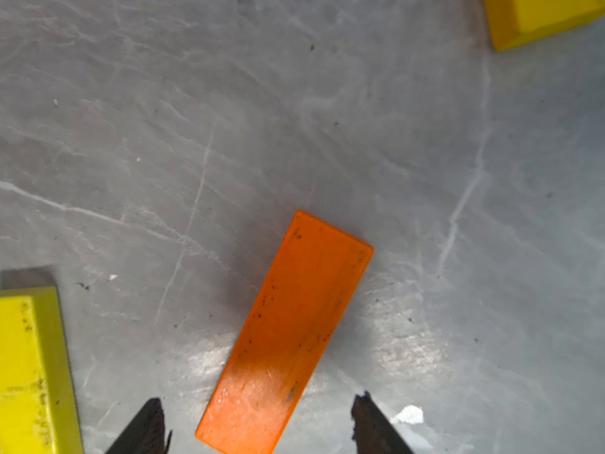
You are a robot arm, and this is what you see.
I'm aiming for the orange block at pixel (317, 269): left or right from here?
Right.
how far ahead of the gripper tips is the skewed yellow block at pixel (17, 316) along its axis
About 38 mm.
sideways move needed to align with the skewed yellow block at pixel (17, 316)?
Left 97 mm.
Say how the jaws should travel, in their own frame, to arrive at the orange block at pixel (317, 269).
Right 18 mm, up 27 mm, forward 31 mm.
